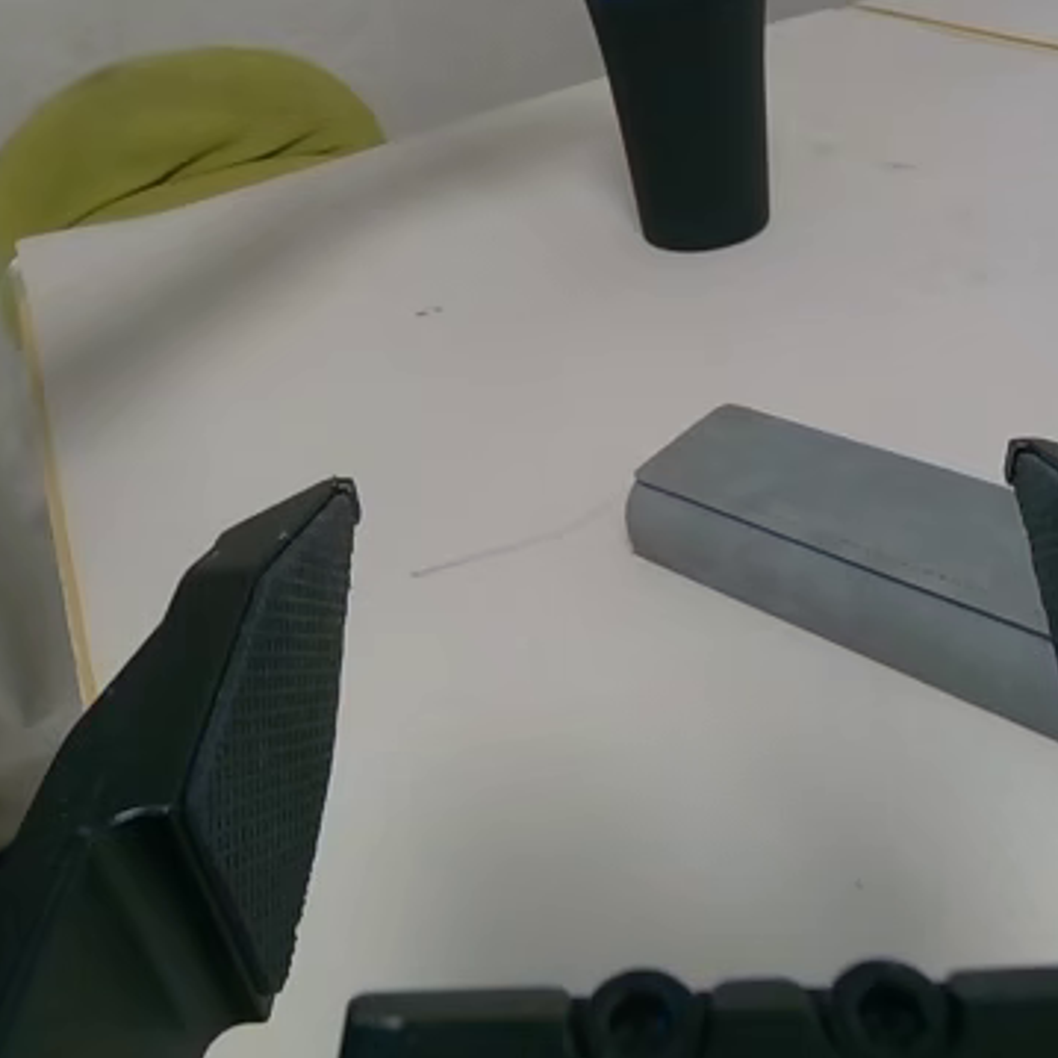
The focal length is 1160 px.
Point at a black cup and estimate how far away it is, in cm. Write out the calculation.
Position in the image: (679, 19)
Edges: (617, 98), (764, 98)
Span in pixels = 764 - 617 = 147 px
Actual span ≈ 6.4 cm
Distance from the camera = focal length * actual span / span in pixels = 1160 * 6.4 / 147 = 50.5 cm
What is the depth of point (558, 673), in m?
0.320
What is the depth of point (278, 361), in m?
0.516
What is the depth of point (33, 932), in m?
0.072
